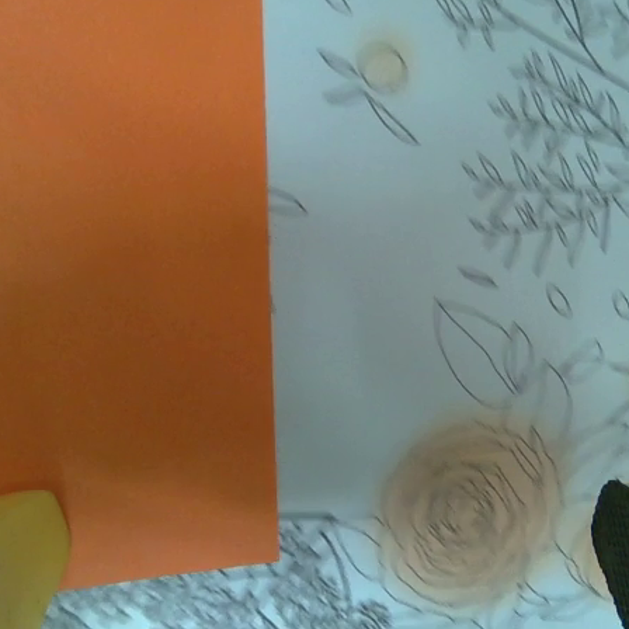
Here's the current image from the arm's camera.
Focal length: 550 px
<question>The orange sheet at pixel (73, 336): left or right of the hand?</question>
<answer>left</answer>
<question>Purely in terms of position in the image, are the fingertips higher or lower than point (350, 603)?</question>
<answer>higher</answer>
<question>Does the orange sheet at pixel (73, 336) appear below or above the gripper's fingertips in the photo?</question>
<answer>above</answer>
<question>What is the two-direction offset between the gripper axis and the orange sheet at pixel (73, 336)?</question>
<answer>4.2 cm left, 2.9 cm up</answer>
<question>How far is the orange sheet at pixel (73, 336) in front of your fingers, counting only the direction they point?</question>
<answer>roughly 1.0 cm</answer>
